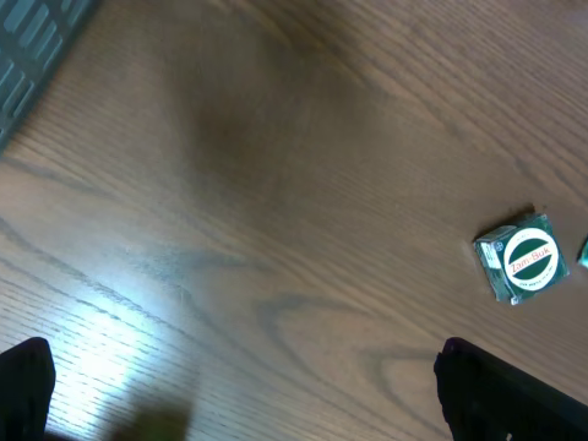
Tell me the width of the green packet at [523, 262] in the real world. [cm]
6.7 cm
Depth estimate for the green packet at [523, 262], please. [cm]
35.2 cm
